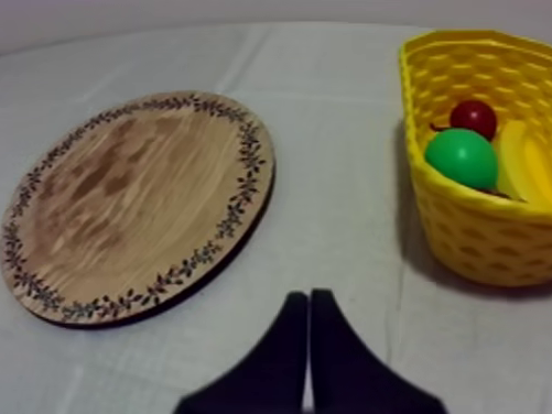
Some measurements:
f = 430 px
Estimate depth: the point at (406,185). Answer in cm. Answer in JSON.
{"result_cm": 36.0}
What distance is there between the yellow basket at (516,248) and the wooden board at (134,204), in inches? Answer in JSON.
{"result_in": 12.7}
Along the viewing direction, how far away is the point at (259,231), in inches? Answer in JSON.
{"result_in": 13.8}
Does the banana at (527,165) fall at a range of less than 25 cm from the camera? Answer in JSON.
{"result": false}
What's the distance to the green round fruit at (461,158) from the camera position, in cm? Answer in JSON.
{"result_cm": 30.4}
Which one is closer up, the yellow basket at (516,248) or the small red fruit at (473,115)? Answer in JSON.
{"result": "yellow basket"}
